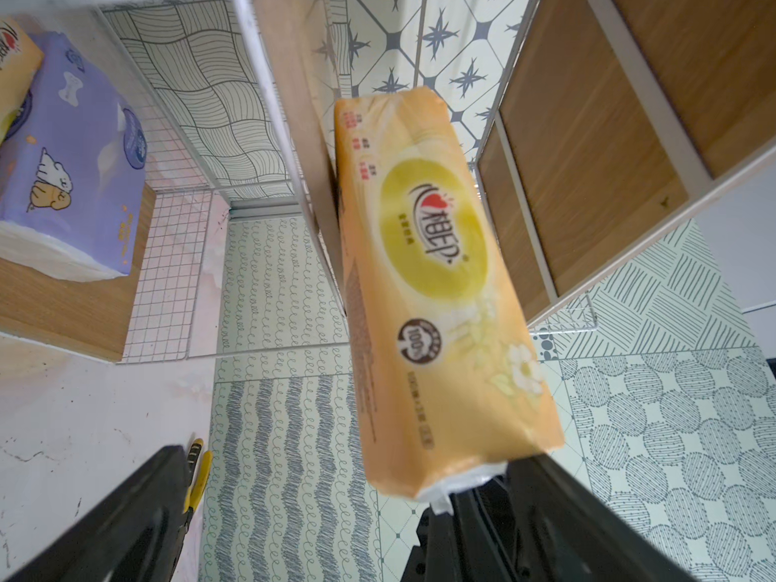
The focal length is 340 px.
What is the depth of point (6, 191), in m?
0.190
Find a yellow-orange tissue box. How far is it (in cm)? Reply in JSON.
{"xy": [435, 290], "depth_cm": 8.7}
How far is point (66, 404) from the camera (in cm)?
29.1
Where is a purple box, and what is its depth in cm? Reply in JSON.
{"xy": [74, 171], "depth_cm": 22.4}
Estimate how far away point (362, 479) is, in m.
0.568
